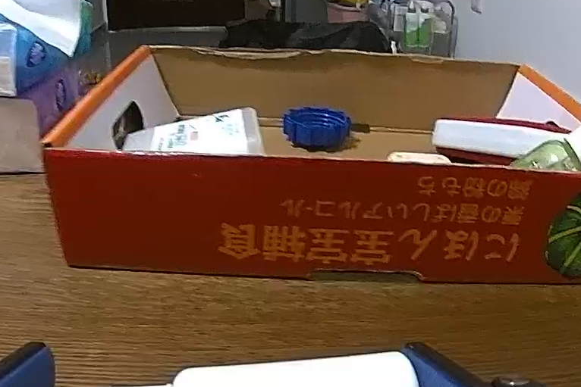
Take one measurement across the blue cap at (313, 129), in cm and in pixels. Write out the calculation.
Physical size: about 5.5 cm
Edge pixels: (282, 129), (353, 129)
Size in the image = 353 - 282 = 71 px
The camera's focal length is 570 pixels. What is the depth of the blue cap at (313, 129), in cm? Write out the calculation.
Distance from the camera = focal length * physical size / size in the image = 570 * 5.5 / 71 = 44.2 cm
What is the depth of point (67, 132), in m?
0.287
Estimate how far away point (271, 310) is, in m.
0.266
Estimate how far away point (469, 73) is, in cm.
43.9
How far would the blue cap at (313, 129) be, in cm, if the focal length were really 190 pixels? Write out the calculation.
Distance from the camera = focal length * physical size / size in the image = 190 * 5.5 / 71 = 14.7 cm
